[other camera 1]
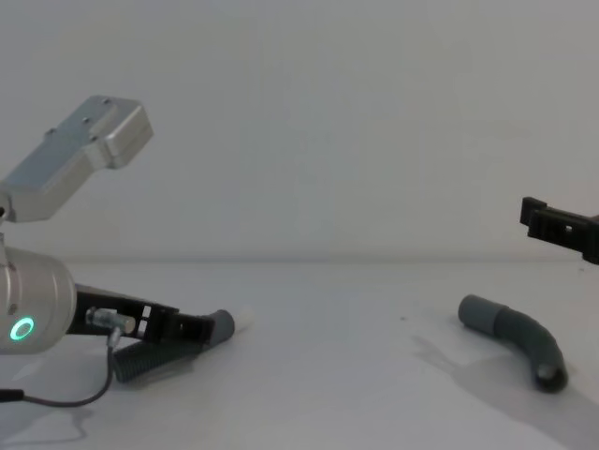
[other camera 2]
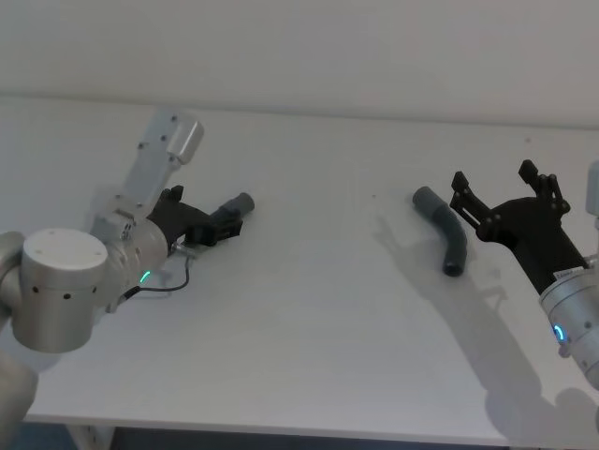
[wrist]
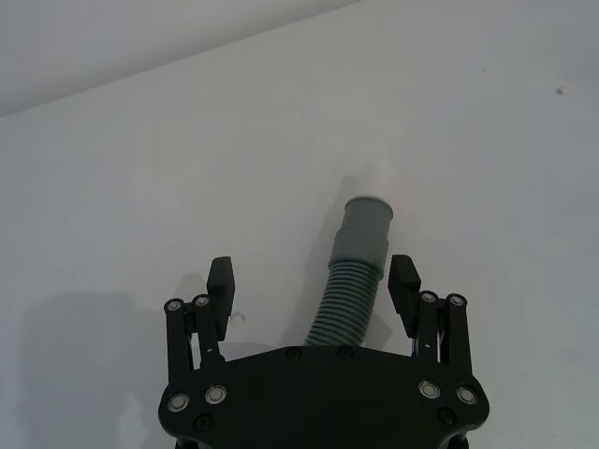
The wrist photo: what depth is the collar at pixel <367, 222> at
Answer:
approx. 0.171 m
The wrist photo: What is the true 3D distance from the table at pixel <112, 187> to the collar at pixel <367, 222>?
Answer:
approx. 0.195 m
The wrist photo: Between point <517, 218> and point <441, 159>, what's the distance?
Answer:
approx. 0.059 m
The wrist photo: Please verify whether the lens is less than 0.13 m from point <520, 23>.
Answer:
no
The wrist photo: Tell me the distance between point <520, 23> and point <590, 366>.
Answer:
approx. 0.281 m
